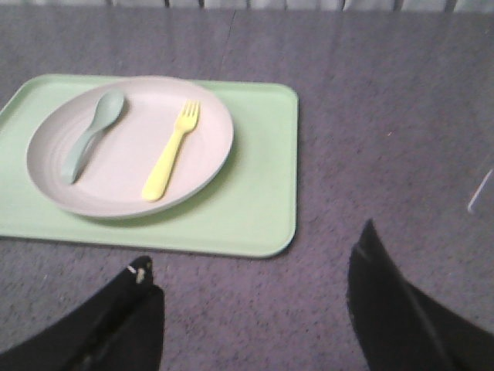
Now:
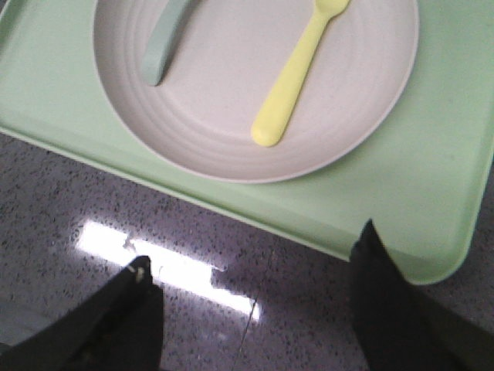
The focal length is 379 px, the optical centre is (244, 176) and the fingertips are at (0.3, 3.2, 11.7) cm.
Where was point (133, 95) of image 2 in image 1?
[56, 192]
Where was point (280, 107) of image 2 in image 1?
[159, 177]
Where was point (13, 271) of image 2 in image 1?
out of view
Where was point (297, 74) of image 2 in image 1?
[167, 162]
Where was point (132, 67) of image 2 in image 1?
[55, 177]
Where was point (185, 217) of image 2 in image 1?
[97, 260]
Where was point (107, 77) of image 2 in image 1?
[39, 183]
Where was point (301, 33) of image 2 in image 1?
[169, 143]
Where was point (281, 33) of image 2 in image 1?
[156, 144]
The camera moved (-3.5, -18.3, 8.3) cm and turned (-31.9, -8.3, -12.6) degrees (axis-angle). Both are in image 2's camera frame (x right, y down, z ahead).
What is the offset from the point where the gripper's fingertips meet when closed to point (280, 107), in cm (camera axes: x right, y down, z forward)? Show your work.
Match in image 1: (159, 177)
Lens distortion: small
With the camera's turn undone = (159, 177) rotated by (31.9, 8.3, 12.6) degrees = (234, -71)
Shift in y = -71 - 107 = -178 px
Pixels from centre = -71 - 176 = -247 px
Depth = (focal length * move down - pixels from centre * move ahead) / shift = (379 * (-18.3) - (-247) * 8.3) / (-178) = (-6935.7 - (-2050.1)) / (-178) = -4885.6 / (-178) = 27.4 cm
Right of the camera = (x - centre x) * depth / focal length = (280 - 244) * 27.4 / 379 = 2.6 cm
Down from the camera = (y - centre y) * depth / focal length = (107 - 176) * 27.4 / 379 = -5.0 cm
From the fingertips = (right, down, depth) - fingertips = (2.6, -5.0, 27.4) - (0.3, 3.2, 11.7) = (2.3, -8.2, 15.7) cm
Between the fingers? no
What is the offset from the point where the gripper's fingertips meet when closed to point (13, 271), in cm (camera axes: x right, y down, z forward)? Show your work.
Match in image 1: out of view, so can't triangulate
Depth by eye: about 27.8 cm
Right of the camera: about -16.8 cm
Down from the camera: about 6.9 cm
From the fingertips = (right, down, depth) - fingertips = (-16.8, 6.9, 27.8) - (0.3, 3.2, 11.7) = (-17.1, 3.7, 16.1) cm
Between the fingers? no
